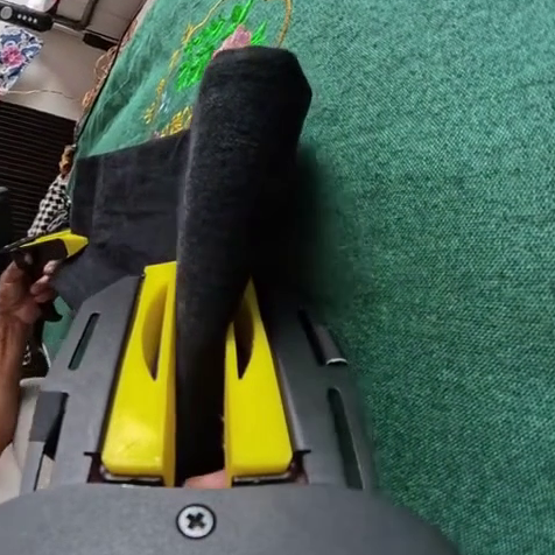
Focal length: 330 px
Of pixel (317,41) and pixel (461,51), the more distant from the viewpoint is pixel (317,41).
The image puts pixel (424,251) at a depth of 0.136 meters.
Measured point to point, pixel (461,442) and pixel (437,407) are 0.017 meters apart.
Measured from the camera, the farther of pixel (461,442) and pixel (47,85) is pixel (47,85).
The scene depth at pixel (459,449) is 0.109 meters.
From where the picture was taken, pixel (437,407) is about 0.120 meters away.
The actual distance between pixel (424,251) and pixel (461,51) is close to 0.097 meters.
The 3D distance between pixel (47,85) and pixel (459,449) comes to 2.243 meters.
